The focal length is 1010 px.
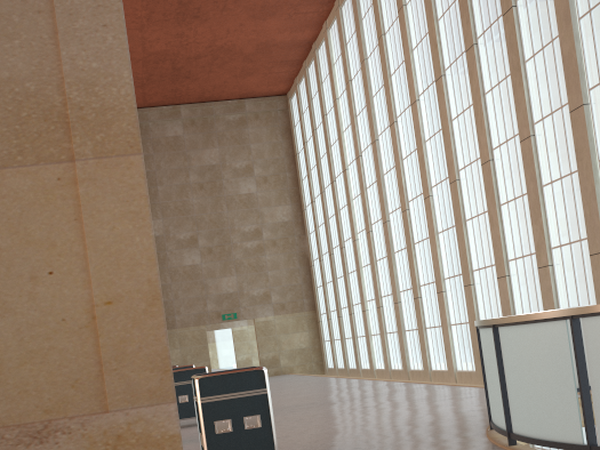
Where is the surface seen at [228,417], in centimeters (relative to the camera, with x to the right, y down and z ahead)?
(-103, 276, 1436)

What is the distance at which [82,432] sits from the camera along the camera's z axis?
811 cm

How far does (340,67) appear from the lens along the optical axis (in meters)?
49.4

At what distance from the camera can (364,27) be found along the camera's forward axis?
44.1 metres

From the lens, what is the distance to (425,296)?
39.1 meters

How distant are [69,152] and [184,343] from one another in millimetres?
53997

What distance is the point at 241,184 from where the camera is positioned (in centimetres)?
6348

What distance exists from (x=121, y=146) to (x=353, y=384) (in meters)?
29.8

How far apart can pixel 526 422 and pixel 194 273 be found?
1988 inches

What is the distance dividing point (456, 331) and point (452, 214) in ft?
13.9

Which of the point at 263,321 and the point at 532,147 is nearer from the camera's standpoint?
the point at 532,147

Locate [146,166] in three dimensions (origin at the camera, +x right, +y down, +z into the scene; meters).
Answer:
(-9.31, -3.52, 62.75)

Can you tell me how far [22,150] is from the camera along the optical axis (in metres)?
8.39

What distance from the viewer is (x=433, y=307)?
1505 inches

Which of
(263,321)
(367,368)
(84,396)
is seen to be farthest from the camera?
(263,321)

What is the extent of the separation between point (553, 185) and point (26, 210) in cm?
2008

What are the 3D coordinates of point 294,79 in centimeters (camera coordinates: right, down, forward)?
(-31, -855, 6112)

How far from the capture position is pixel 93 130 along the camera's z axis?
27.8 ft

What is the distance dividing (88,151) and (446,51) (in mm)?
26671

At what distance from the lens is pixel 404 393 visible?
28.0 meters

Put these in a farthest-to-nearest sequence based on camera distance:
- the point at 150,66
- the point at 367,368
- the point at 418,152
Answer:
the point at 150,66 > the point at 367,368 > the point at 418,152

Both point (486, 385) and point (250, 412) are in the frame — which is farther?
point (486, 385)

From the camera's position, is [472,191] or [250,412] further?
[472,191]
